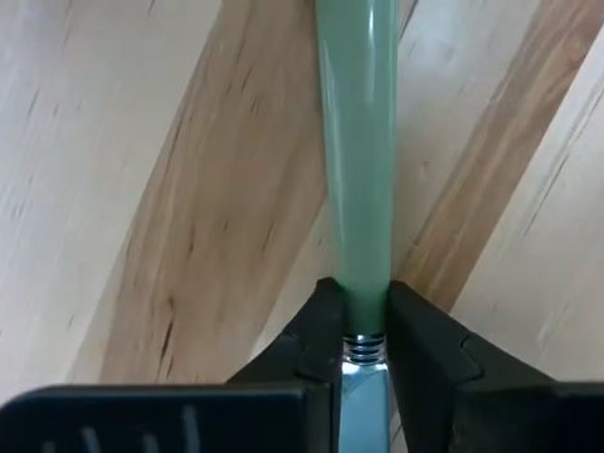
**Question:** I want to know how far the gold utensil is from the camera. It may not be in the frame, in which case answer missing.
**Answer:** missing

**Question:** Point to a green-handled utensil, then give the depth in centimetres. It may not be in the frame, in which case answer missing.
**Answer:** (x=355, y=151), 8.4 cm

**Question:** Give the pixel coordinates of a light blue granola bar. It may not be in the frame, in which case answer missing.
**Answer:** missing

